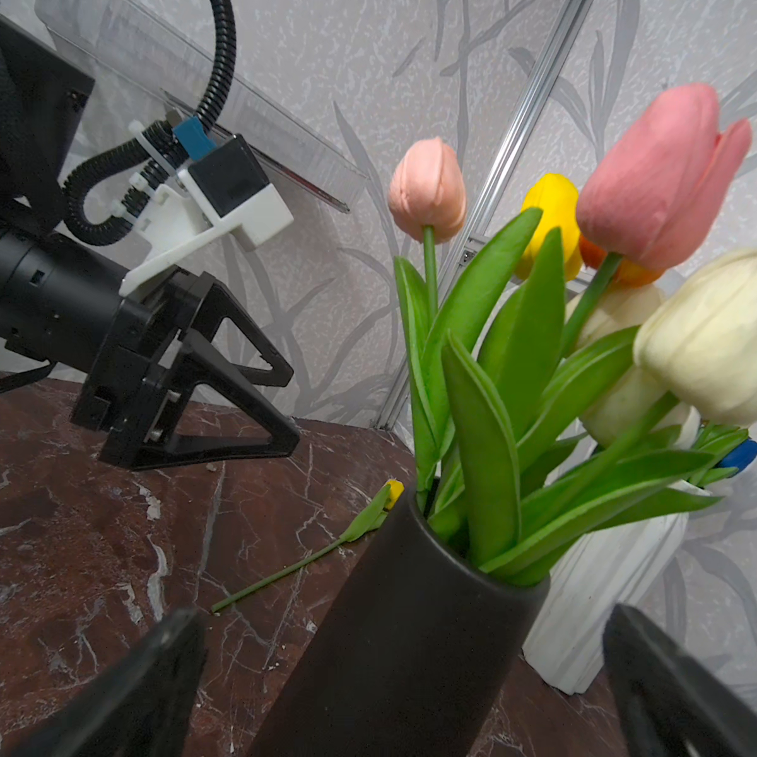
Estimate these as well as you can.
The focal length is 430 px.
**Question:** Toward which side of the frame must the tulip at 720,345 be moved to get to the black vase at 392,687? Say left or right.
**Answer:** left

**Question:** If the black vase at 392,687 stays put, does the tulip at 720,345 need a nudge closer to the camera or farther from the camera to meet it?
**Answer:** farther

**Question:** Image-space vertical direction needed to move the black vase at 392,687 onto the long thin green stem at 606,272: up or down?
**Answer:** up

